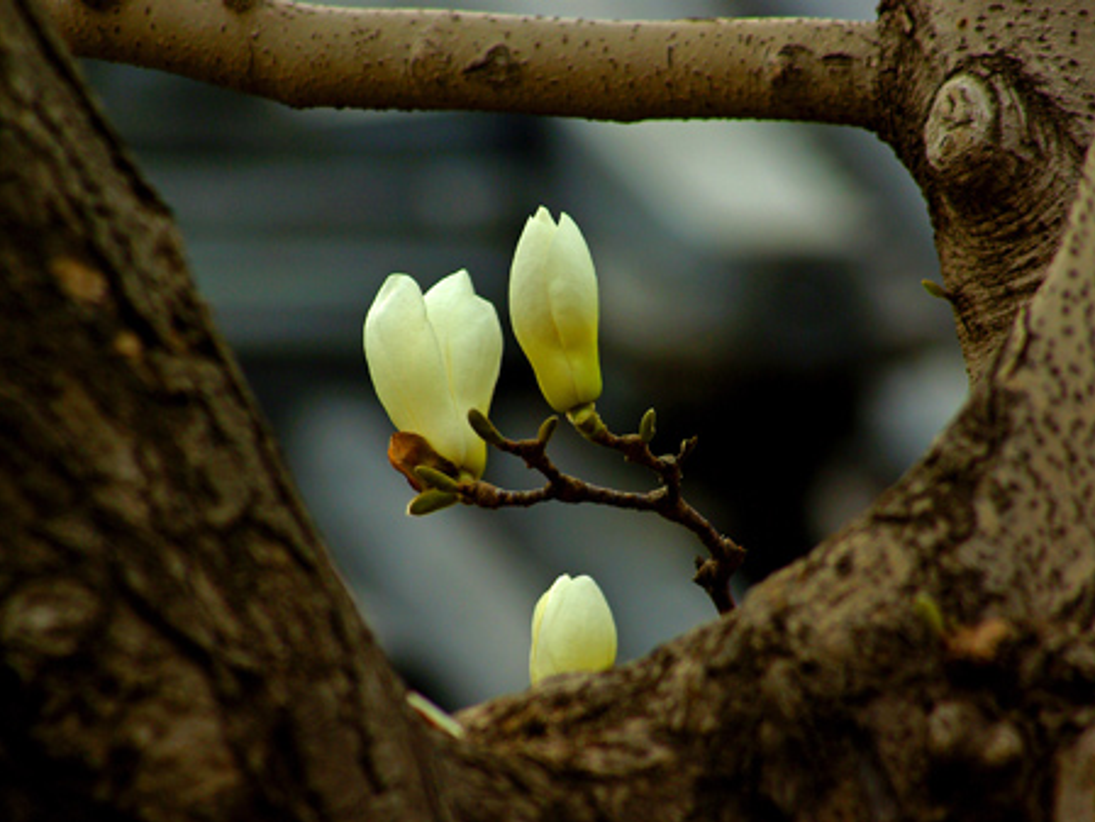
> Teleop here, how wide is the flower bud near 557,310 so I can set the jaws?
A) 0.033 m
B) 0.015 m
A
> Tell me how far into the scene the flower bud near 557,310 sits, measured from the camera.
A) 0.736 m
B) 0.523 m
A
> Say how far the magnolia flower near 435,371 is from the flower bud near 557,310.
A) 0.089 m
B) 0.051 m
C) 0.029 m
B
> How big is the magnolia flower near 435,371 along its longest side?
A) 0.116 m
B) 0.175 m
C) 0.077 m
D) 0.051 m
C
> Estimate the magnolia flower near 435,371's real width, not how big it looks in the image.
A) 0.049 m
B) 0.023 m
A
